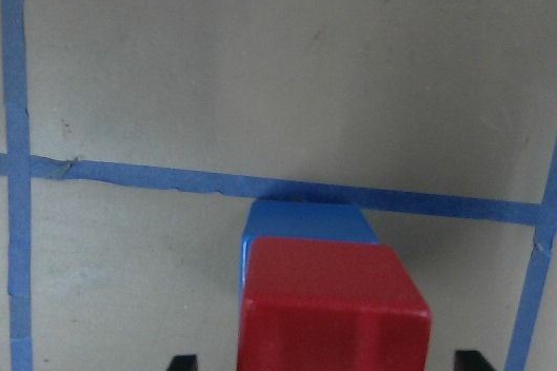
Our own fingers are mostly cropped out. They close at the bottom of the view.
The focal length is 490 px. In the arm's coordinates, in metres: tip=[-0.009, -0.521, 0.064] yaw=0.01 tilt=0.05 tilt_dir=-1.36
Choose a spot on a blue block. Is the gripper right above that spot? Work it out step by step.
Blue block: at (306, 223)
Where the gripper would land: (323, 369)
Error right in the image ~ -0.004 m
Error up in the image ~ 0.041 m
Image right, in the arm's axes = (cos(yaw), sin(yaw)) = (cos(0.01), sin(0.01)) = (1.000, 0.010)
Image up, in the arm's axes = (-sin(yaw), cos(yaw)) = (-0.010, 1.000)
Move = error right * image right + error up * image up = -0.004 * (1.000, 0.010) + 0.041 * (-0.010, 1.000) = (-0.004, 0.041) m
Target = tip + move = (-0.009, -0.521) + (-0.004, 0.041) = (-0.013, -0.480) m
Length of the move = sqrt((-0.004)**2 + 0.041**2) = 0.041 m
Lined up (within 0.02 m)? 0.041 >= 0.02, so no
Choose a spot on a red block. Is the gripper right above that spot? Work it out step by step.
Red block: at (332, 339)
Where the gripper would land: (323, 369)
Error right in the image ~ -0.001 m
Error up in the image ~ 0.025 m
Image right, in the arm's axes = (cos(yaw), sin(yaw)) = (cos(0.01), sin(0.01)) = (1.000, 0.010)
Image up, in the arm's axes = (-sin(yaw), cos(yaw)) = (-0.010, 1.000)
Move = error right * image right + error up * image up = -0.001 * (1.000, 0.010) + 0.025 * (-0.010, 1.000) = (-0.001, 0.025) m
Target = tip + move = (-0.009, -0.521) + (-0.001, 0.025) = (-0.010, -0.496) m
Length of the move = sqrt((-0.001)**2 + 0.025**2) = 0.025 m
Lined up (within 0.02 m)? 0.025 >= 0.02, so no
